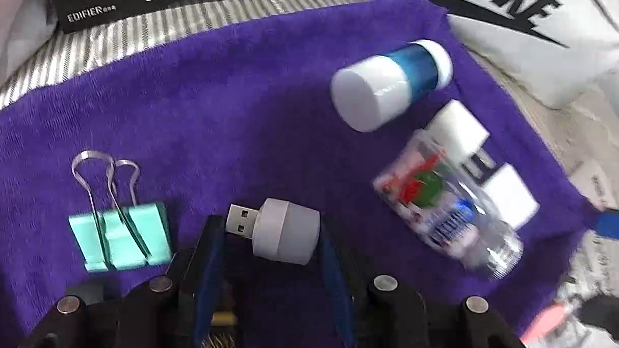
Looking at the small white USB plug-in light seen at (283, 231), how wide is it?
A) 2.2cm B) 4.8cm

A)

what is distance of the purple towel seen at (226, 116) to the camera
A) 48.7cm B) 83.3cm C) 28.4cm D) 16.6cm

D)

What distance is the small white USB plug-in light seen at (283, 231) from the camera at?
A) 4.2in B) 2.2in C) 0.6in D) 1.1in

A)

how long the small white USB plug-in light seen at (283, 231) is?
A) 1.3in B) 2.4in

A)

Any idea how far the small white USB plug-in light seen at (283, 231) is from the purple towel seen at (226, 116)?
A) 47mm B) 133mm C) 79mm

C)

